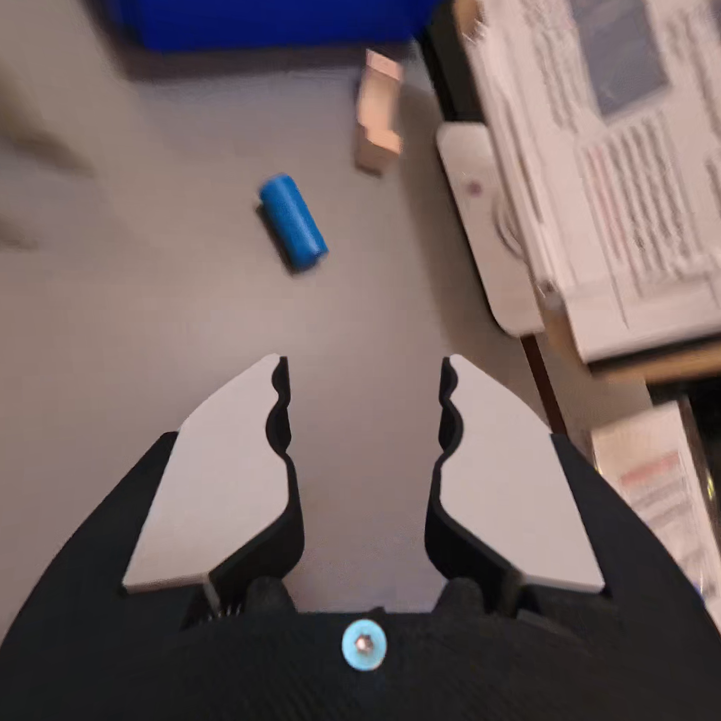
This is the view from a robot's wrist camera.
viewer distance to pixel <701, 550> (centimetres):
44.2
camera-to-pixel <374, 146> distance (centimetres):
33.4
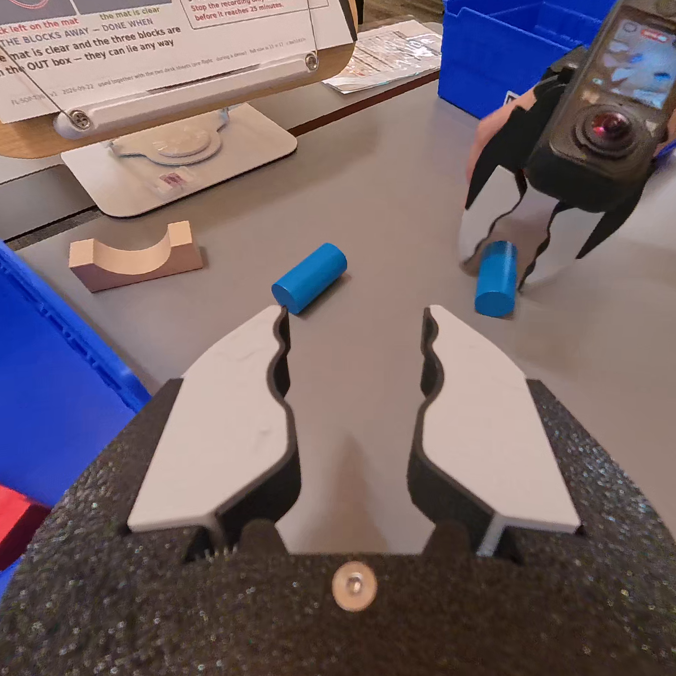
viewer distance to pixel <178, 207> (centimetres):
37.3
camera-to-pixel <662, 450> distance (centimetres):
22.9
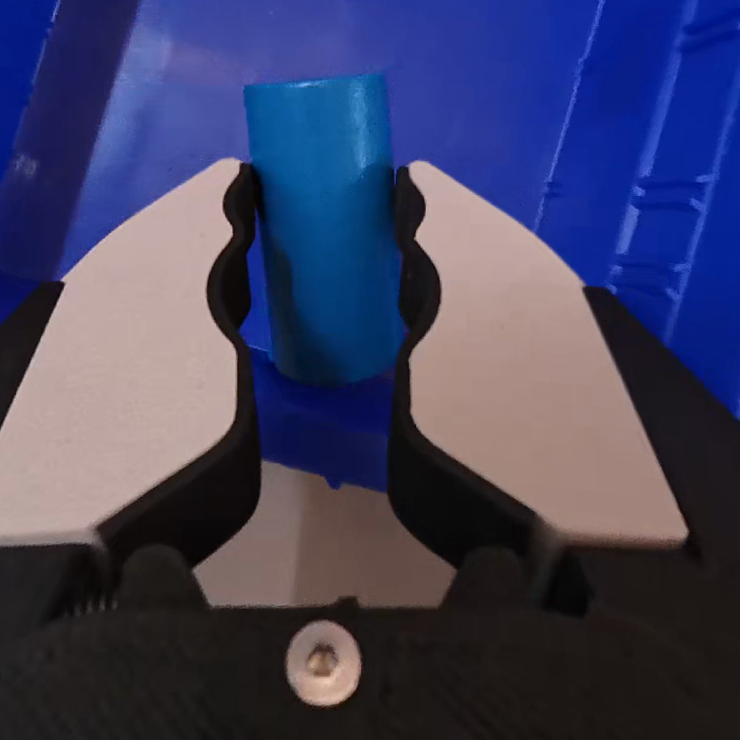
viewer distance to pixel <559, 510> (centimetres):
7.2
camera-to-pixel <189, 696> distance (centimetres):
5.5
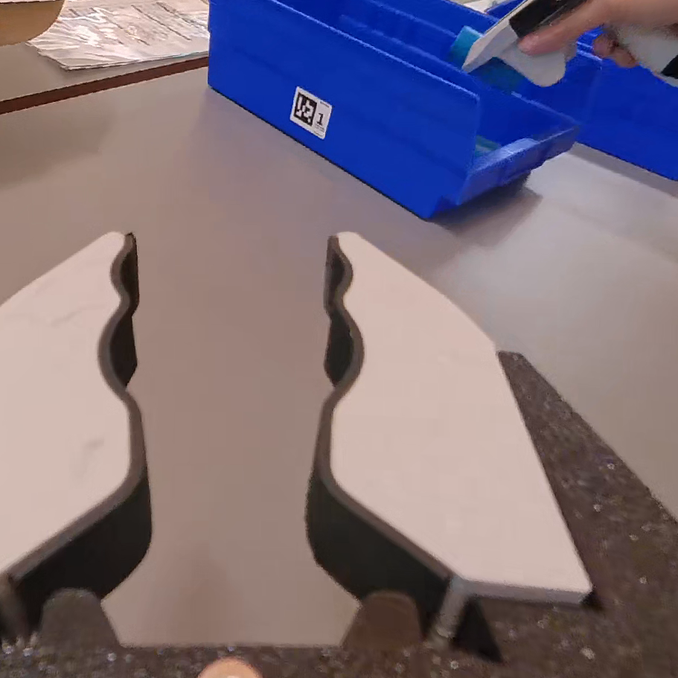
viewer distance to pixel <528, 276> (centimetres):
45.6
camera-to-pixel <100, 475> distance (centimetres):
7.0
